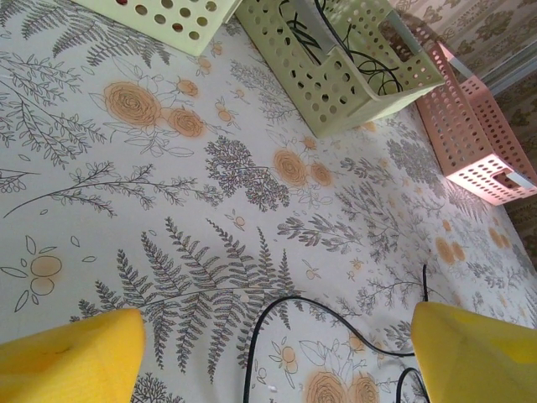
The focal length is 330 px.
The three-part move needed to put the fingertips on the pale green basket seen at [331, 92] is 2.3 inches right, 1.1 inches up and 10.9 inches forward.
The distance from the fingertips to the wallpaper seen at [170, 189] is 6.1 inches.
